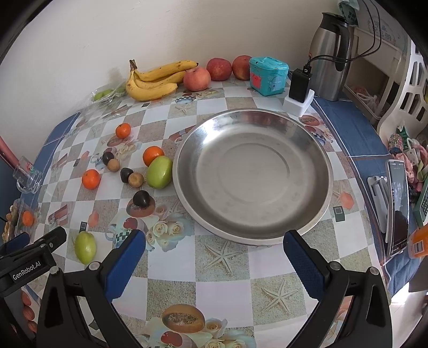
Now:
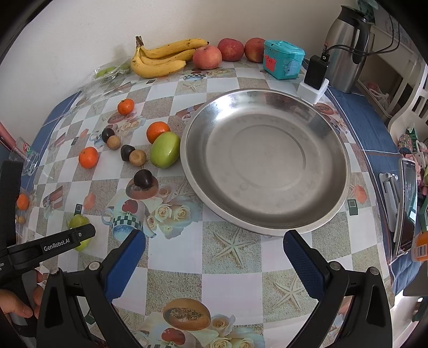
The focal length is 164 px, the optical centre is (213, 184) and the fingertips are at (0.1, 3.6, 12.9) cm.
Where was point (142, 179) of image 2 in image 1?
[140, 199]
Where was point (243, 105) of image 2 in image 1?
[230, 126]
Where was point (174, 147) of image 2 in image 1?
[167, 170]
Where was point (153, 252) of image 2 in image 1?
[152, 264]
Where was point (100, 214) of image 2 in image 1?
[104, 231]
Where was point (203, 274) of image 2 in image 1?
[197, 282]
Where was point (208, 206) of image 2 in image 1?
[198, 222]
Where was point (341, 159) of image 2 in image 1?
[323, 170]
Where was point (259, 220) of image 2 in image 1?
[245, 233]
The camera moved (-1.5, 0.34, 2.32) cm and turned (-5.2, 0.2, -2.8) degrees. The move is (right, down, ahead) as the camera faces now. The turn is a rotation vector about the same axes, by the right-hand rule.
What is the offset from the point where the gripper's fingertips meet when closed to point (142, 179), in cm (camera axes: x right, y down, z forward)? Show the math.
In image 1: (140, 199)
Lens distortion: small
Without the rotation = (140, 199) rotated by (5.2, -0.2, 2.8) degrees = (139, 181)
Parallax in x = 139 - 142 = -3 px, too small to triangulate
Depth ≈ 19.8 cm
Right of the camera ≈ -9.2 cm
Down from the camera ≈ -0.6 cm
Offset = (right, down, depth) - fingertips = (-9.2, -0.6, 19.8) - (0.1, 3.6, 12.9) = (-9.3, -4.2, 6.9) cm
Between the fingers? no
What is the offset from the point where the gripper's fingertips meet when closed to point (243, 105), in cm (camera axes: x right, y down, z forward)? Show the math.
In image 1: (230, 126)
Lens distortion: too large to triangulate
Depth ≈ 24.4 cm
Right of the camera ≈ 5.0 cm
Down from the camera ≈ -12.9 cm
Offset = (right, down, depth) - fingertips = (5.0, -12.9, 24.4) - (0.1, 3.6, 12.9) = (4.9, -16.5, 11.5) cm
Between the fingers? no
